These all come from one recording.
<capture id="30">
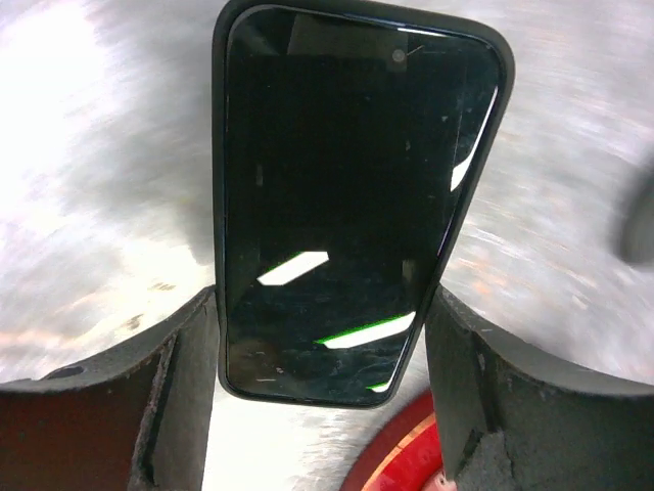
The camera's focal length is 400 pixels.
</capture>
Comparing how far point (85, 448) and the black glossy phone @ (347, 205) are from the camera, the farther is the black glossy phone @ (347, 205).
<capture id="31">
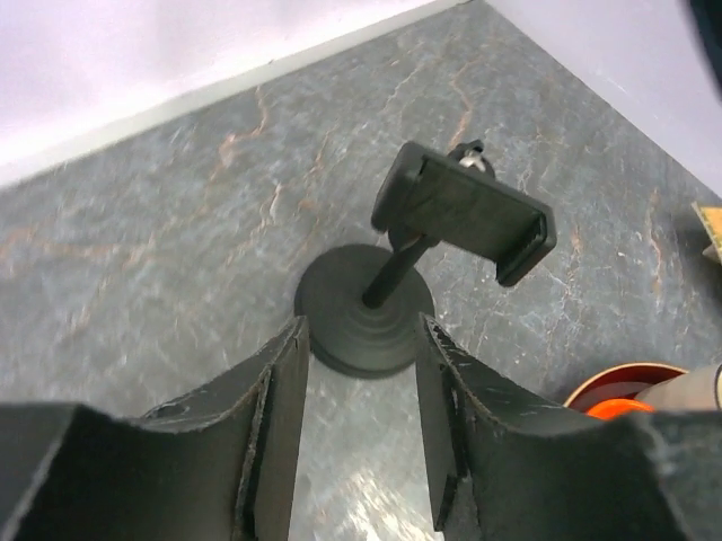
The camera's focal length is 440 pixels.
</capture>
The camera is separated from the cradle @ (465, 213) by 0.191m.
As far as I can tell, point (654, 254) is 0.491m from the camera.
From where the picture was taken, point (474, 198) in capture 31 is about 0.186m away.
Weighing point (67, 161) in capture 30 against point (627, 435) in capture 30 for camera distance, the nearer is point (627, 435) in capture 30.
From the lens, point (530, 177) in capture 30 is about 0.276m away.
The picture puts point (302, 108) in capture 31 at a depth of 0.440m.
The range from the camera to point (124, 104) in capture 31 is 0.380m.
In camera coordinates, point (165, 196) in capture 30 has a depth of 0.185m.
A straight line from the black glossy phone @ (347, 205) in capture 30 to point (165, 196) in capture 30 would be 0.107m long.
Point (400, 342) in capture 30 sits 0.148m from the camera.
